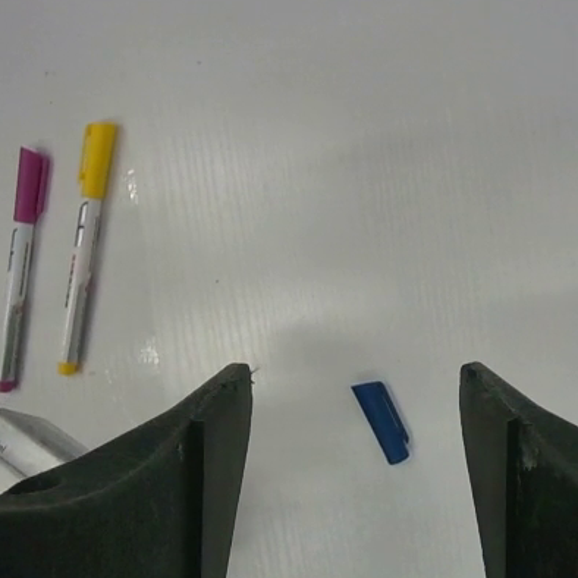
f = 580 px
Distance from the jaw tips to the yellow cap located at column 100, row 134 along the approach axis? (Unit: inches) 7 inches
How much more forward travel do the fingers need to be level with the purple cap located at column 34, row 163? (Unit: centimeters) 18 centimeters
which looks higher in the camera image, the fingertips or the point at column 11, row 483 The fingertips
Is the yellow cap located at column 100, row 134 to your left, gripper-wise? Yep
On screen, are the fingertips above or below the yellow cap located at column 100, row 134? Below
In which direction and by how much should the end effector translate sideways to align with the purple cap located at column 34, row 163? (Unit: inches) Left by 7 inches
